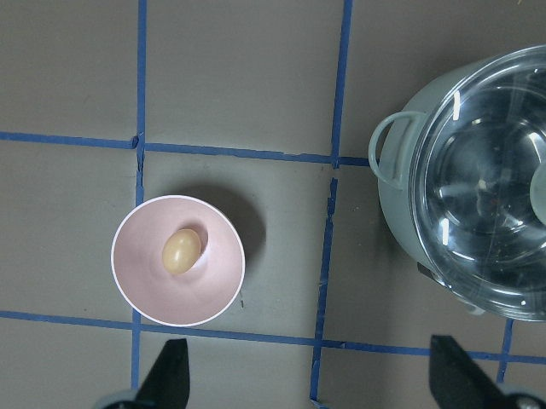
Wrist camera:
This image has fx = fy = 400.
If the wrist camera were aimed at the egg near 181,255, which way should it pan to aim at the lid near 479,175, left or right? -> right
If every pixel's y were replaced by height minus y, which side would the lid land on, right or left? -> right
